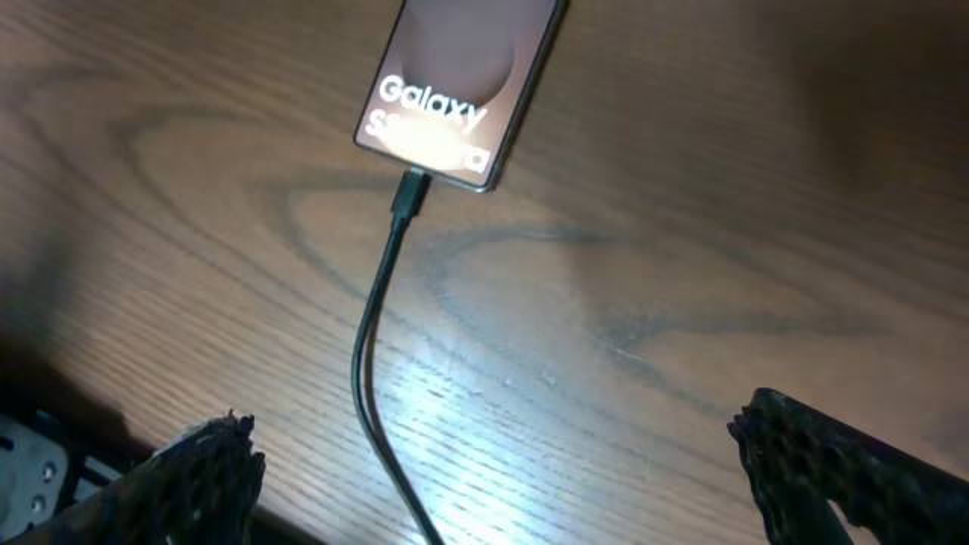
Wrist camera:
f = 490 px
- finger-to-charger at (364, 330) gap: 6.5in
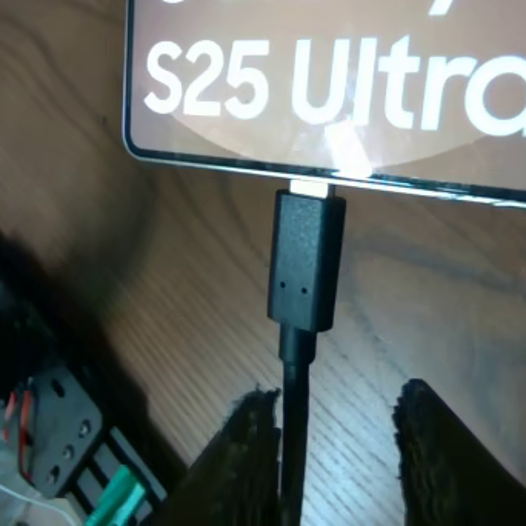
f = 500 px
- finger-to-phone at (356, 65) gap: 2.6in
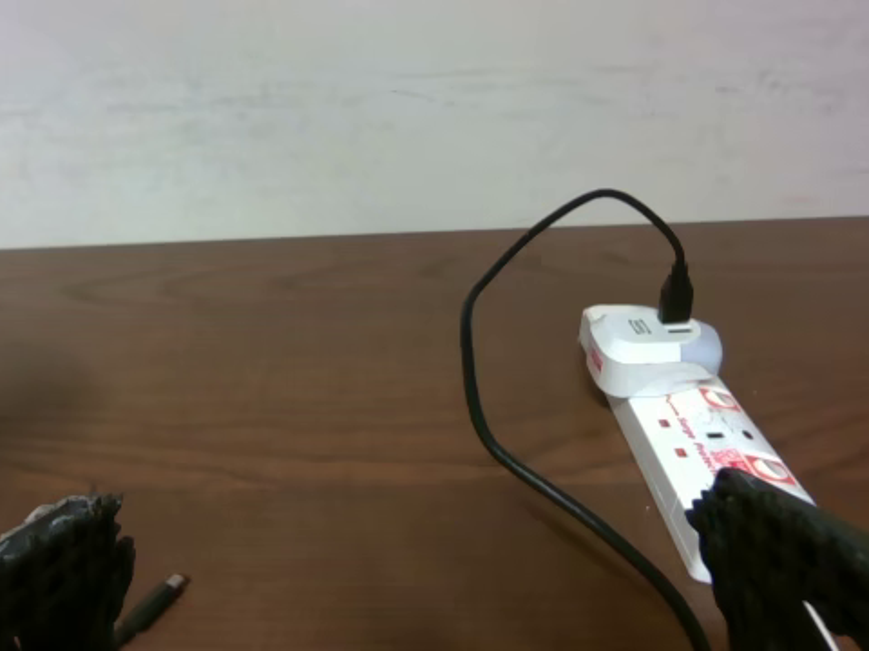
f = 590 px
- finger-to-white adapter at (649, 344) gap: 10.4in
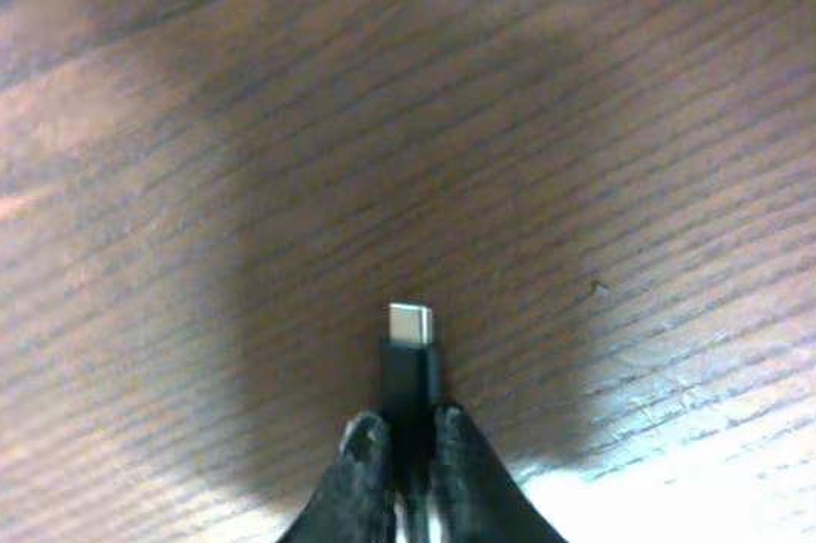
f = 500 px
- finger-to-charger at (411, 351) gap: 0.8in
